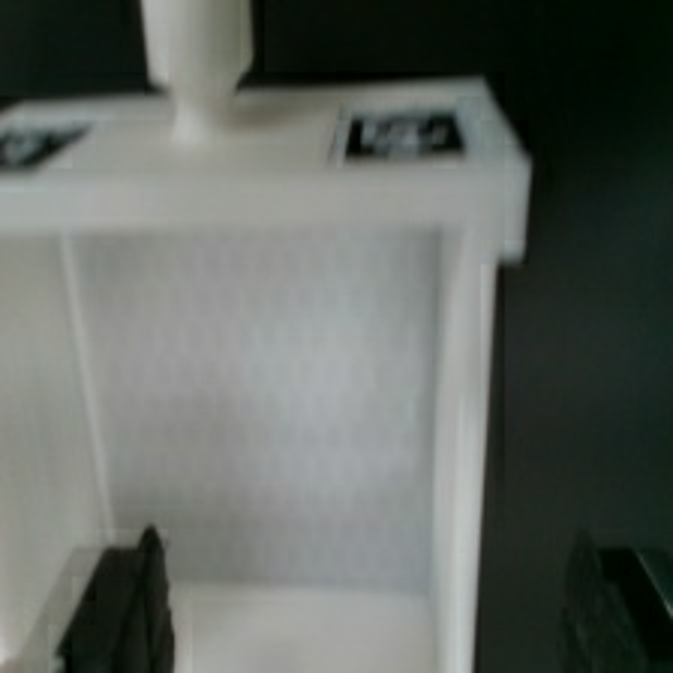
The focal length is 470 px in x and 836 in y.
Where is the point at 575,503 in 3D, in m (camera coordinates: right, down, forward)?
(0.065, 0.027, 0.133)

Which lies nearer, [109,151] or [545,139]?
[109,151]

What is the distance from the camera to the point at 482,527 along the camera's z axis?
13.8 centimetres

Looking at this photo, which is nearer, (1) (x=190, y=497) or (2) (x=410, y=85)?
(2) (x=410, y=85)

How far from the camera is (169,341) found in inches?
5.11

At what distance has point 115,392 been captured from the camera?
0.443 ft

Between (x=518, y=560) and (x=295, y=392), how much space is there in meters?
0.071

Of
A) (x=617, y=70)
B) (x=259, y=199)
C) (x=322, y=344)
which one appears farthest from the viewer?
(x=322, y=344)

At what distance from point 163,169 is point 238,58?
18 mm

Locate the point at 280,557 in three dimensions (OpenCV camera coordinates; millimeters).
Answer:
(-18, 39, 144)

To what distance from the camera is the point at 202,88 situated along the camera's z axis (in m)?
0.086

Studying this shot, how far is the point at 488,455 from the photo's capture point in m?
0.132

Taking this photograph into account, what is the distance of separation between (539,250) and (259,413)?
0.253 ft

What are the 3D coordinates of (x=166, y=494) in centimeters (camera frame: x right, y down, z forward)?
(-5.2, 2.7, 14.2)

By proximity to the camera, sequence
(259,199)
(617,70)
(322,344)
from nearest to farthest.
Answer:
1. (259,199)
2. (617,70)
3. (322,344)

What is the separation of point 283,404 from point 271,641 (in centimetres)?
3.8

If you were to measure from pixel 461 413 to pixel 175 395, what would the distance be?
0.083m

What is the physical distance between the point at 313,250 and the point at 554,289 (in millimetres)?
60

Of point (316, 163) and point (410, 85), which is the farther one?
point (410, 85)

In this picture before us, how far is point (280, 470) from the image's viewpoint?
0.137m

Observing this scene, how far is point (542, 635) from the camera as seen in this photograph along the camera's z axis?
0.476 feet

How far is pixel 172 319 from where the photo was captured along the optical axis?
0.128 meters

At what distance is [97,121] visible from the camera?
104 millimetres
